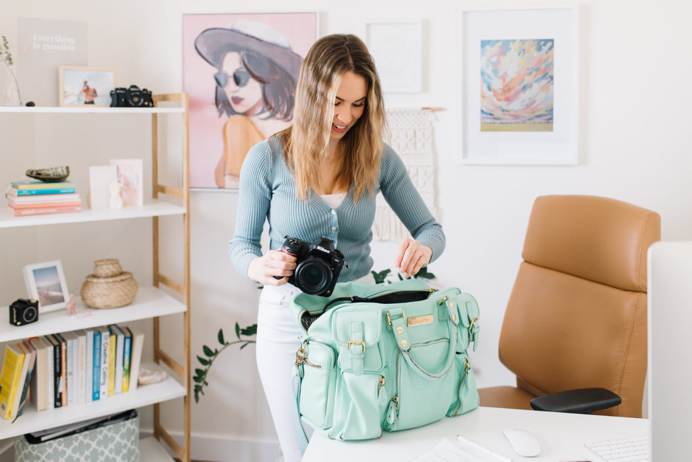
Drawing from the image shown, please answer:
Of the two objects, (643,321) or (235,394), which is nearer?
(643,321)

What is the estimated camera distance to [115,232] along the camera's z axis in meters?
2.47

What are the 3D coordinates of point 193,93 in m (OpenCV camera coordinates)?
(-0.62, -0.56, 2.39)

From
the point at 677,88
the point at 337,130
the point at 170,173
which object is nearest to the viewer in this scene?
the point at 337,130

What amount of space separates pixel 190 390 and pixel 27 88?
4.07 feet

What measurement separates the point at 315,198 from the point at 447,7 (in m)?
1.17

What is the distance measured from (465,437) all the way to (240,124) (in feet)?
5.37

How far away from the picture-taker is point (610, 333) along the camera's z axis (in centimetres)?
158

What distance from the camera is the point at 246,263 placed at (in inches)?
57.3

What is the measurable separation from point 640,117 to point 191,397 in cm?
215

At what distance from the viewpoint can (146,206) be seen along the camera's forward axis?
2.25 m

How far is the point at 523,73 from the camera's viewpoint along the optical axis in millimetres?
2205

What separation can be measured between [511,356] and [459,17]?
1244mm

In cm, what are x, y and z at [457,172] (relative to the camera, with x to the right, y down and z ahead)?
(44, -23, 231)

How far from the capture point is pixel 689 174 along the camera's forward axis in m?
2.12

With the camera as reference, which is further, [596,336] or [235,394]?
[235,394]

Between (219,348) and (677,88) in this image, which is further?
(219,348)

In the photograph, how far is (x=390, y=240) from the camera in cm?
239

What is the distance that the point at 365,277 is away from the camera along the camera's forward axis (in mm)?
1595

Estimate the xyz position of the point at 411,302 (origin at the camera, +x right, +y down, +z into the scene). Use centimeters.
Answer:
(13, 14, 118)

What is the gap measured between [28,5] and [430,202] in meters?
1.73

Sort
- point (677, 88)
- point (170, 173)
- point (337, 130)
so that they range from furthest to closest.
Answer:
point (170, 173)
point (677, 88)
point (337, 130)

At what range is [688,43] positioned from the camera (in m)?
2.08
